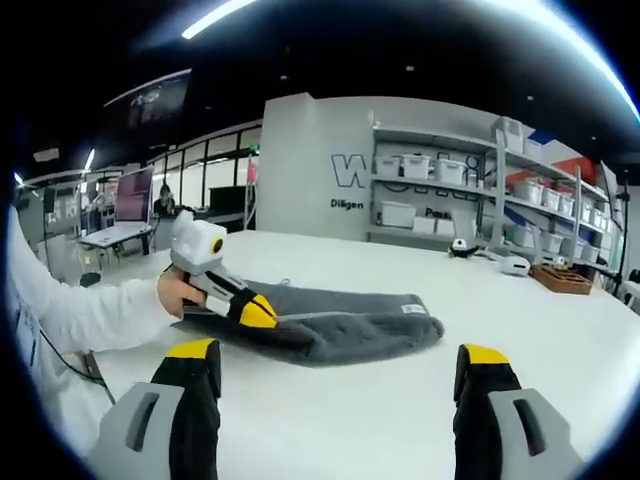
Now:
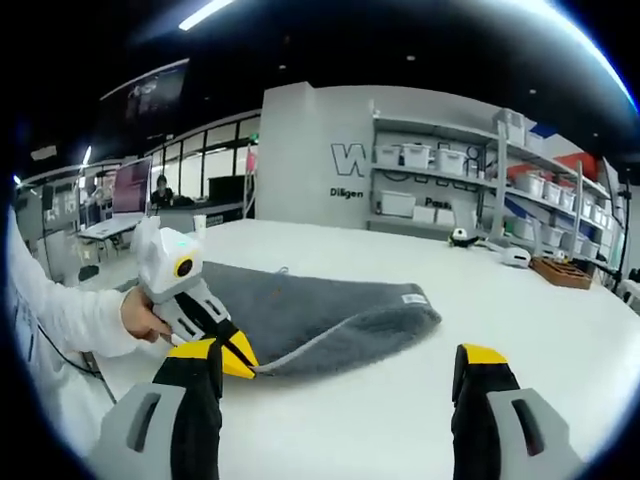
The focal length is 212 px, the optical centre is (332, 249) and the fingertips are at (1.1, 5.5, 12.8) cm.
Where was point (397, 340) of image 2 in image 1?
[397, 348]
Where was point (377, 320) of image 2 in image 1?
[377, 329]
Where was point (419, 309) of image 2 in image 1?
[418, 318]
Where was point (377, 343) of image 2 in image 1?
[378, 350]
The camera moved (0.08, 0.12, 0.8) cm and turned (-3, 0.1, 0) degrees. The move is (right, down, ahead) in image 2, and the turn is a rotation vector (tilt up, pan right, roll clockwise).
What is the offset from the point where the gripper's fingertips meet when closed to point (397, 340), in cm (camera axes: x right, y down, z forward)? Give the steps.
In image 1: (397, 348)
Lens distortion: too large to triangulate
Depth ≈ 29.6 cm
Right of the camera ≈ 10.1 cm
Down from the camera ≈ 14.1 cm
Offset = (right, down, depth) - fingertips = (10.1, 14.1, 29.6) - (1.1, 5.5, 12.8) = (9.0, 8.6, 16.8) cm
Between the fingers? no
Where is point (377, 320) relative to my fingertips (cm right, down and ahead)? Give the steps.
In image 1: (377, 329)
Lens distortion: small
Corrected for the turn = (377, 329) rotated by (3, -0.1, 0) degrees = (376, 317)
Shift in y = 317 - 320 = -3 px, too small to triangulate
Depth ≈ 34.0 cm
Right of the camera ≈ 7.7 cm
Down from the camera ≈ 12.1 cm
Offset = (right, down, depth) - fingertips = (7.7, 12.1, 34.0) - (1.1, 5.5, 12.8) = (6.6, 6.6, 21.2) cm
Between the fingers? no
